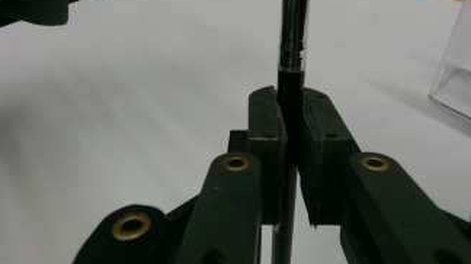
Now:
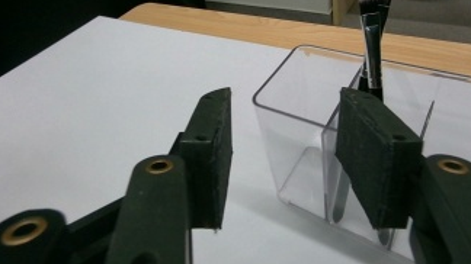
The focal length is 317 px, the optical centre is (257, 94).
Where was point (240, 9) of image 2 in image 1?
out of view
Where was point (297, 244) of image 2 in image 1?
[449, 134]
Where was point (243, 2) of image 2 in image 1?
out of view
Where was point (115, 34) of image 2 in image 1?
out of view
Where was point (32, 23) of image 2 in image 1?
out of view
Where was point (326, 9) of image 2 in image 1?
out of view
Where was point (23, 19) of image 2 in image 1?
out of view
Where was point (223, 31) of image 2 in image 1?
out of view
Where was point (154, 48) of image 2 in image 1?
out of view
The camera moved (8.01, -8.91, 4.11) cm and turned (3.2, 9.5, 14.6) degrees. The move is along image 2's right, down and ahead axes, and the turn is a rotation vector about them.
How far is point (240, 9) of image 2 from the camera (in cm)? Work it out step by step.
Match in image 1: out of view, so can't triangulate
Depth by eye ≈ 168.7 cm
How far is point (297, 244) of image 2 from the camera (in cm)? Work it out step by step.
Match in image 1: (449, 134)
Lens distortion: small
Corrected for the turn = (449, 134) rotated by (-3.2, -9.5, -14.6) degrees = (390, 108)
Parallax in y = 108 - 244 = -136 px
Pixels from centre = 108 - 94 = 14 px
Depth = (focal length * move down - pixels from centre * move ahead) / parallax = (317 * (-8.91) - 14 * 4.11) / (-136) = (-2824.47 - 57.54) / (-136) = -2882.01 / (-136) = 21.2 cm
